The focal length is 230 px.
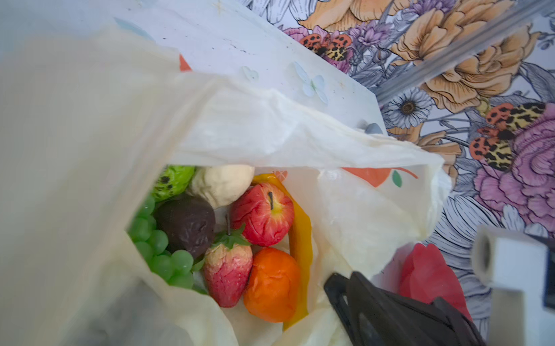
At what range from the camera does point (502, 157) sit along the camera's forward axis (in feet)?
1.961

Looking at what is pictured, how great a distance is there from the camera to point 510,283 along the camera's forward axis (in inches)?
5.69

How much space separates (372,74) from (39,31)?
77.2 cm

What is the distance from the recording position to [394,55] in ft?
2.204

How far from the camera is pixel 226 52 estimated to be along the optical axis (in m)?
0.371

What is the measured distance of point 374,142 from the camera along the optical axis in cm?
14.9

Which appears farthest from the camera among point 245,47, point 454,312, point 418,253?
point 418,253

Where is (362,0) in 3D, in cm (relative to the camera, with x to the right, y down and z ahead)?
(18.3, -35.5, 49.6)

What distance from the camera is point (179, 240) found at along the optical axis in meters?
0.187

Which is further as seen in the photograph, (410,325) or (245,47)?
(245,47)

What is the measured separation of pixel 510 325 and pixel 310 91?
1.468ft

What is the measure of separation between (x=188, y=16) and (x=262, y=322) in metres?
0.426

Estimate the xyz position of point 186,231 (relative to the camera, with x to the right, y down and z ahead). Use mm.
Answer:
(-80, 47, 190)

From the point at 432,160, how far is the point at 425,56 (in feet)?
2.236

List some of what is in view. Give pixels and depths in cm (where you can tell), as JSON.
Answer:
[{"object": "banana", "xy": [302, 243], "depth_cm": 25.9}, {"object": "apple", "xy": [262, 214], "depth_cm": 24.7}, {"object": "strawberry", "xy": [227, 274], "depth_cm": 22.1}, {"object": "bag", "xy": [286, 132]}]

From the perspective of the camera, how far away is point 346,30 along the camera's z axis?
1.847ft

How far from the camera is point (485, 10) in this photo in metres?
0.577
